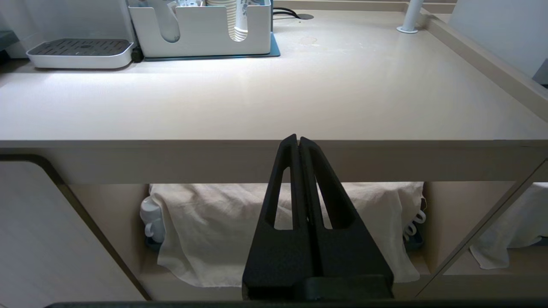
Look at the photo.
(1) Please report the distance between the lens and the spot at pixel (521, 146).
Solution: 432 mm
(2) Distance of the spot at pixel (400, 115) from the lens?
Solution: 464 mm
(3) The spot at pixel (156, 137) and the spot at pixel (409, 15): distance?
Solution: 738 mm
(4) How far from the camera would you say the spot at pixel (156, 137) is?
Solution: 407 mm
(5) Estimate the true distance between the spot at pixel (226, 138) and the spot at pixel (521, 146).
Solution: 460 mm
